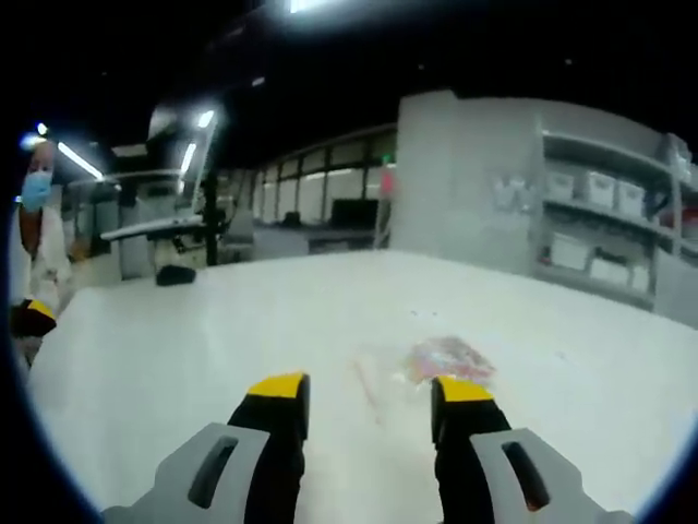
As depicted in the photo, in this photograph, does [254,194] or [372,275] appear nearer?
[372,275]

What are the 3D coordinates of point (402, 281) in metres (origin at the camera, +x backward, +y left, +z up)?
(-0.546, -0.092, -0.021)

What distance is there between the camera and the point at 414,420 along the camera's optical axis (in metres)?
0.144

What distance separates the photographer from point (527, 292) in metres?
0.527

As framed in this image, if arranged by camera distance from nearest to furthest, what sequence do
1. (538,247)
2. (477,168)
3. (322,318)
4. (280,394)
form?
(280,394) → (322,318) → (538,247) → (477,168)

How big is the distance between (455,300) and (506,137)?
3.234 metres

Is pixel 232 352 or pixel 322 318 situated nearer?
pixel 232 352

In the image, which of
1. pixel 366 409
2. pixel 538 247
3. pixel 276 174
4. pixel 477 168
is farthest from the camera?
pixel 276 174

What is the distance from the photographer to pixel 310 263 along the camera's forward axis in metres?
0.659

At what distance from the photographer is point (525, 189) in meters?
2.368

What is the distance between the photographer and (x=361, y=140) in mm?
3795

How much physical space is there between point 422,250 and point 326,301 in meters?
2.956

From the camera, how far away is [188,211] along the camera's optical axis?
39.5 centimetres

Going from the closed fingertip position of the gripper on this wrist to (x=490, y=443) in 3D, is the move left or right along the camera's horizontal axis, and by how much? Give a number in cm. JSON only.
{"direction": "right", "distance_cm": 2.7}

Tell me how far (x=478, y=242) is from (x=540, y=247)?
0.865m

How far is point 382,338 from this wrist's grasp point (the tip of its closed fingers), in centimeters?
14.4

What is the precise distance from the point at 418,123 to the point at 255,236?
2.867 m

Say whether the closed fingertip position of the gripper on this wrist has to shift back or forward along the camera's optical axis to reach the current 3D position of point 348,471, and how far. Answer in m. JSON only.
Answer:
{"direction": "back", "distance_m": 0.029}

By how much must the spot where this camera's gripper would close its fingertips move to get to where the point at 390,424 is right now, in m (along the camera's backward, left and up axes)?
(-0.014, -0.008, -0.055)

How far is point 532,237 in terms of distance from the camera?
231.8 centimetres

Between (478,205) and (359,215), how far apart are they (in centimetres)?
184.8

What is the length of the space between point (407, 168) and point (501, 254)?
6.000 feet

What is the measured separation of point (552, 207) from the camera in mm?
2057

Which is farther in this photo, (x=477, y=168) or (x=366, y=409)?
(x=477, y=168)

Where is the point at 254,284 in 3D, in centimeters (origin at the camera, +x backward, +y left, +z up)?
(-42.7, 22.1, -2.5)

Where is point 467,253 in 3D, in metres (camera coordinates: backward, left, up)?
(-2.876, -1.375, 0.246)

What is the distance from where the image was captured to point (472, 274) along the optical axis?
2.297 feet
